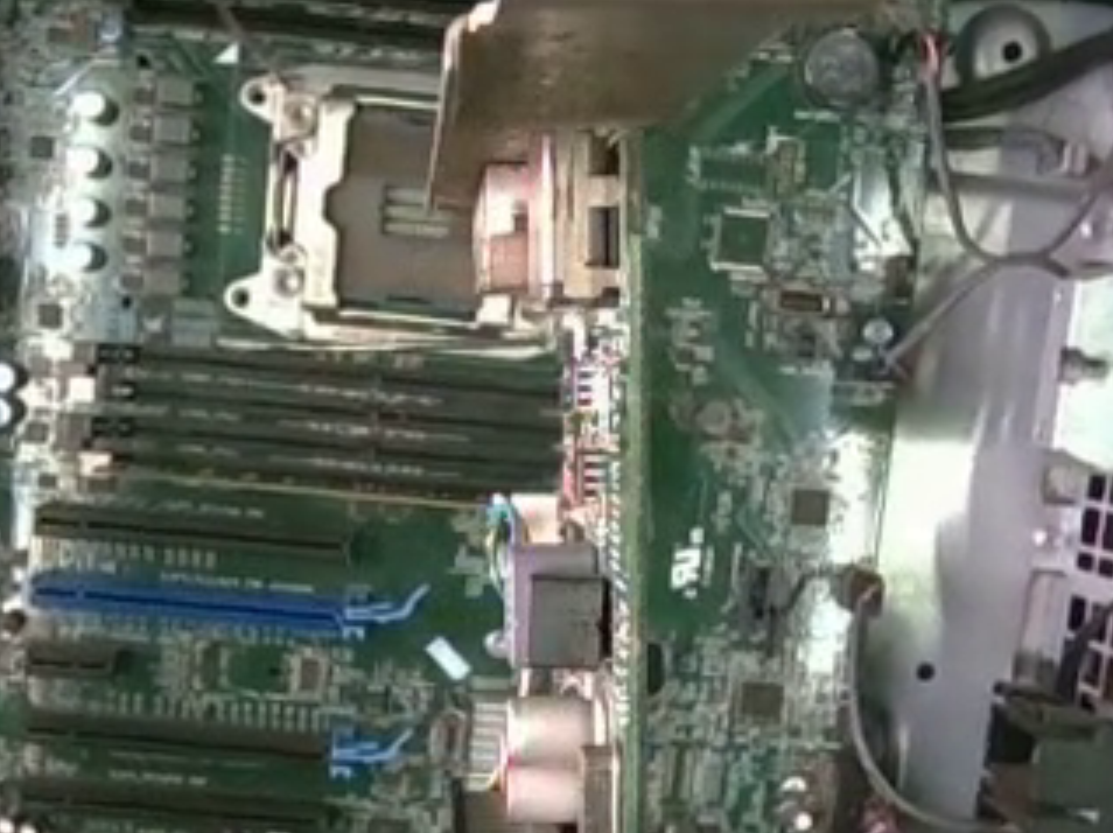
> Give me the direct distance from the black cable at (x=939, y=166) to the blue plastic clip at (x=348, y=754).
23.1 cm
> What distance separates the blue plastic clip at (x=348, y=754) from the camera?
39.7 cm
